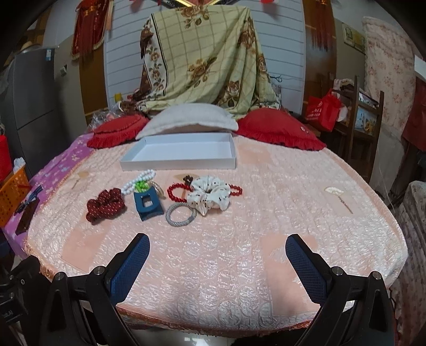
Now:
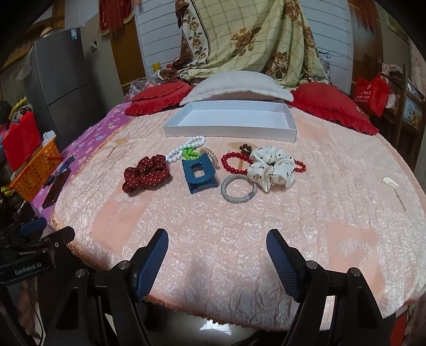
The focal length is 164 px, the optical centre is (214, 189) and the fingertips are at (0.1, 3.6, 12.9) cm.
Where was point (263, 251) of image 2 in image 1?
[202, 263]
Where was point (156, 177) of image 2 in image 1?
[113, 208]
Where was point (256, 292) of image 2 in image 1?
[198, 296]
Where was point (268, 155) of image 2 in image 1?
[205, 184]
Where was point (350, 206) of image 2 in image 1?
[286, 219]
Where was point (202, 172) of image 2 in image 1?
[150, 202]
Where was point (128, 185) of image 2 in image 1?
[91, 215]
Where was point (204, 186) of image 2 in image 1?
[152, 214]
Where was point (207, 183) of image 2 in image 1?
[154, 211]
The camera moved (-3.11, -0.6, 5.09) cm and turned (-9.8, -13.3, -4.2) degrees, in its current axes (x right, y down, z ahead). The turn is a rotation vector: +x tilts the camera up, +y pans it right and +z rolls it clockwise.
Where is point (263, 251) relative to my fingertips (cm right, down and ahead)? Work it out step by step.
In image 1: (202, 263)
Lens distortion: too large to triangulate
Depth ≈ 18.2 cm
Right of the camera ≈ 5.9 cm
Down from the camera ≈ 7.5 cm
Offset = (right, down, depth) - fingertips = (5.9, 7.5, 18.2) - (0.1, 3.6, 12.9) = (5.8, 3.9, 5.3) cm
Is that point where the fingertips would close? no
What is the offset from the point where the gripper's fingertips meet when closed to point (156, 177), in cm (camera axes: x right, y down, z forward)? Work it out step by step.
In image 1: (113, 208)
Lens distortion: too large to triangulate
Depth ≈ 27.0 cm
Right of the camera ≈ -9.9 cm
Down from the camera ≈ -1.9 cm
Offset = (right, down, depth) - fingertips = (-9.9, -1.9, 27.0) - (0.1, 3.6, 12.9) = (-10.0, -5.5, 14.1) cm
Is that point where the fingertips would close? no
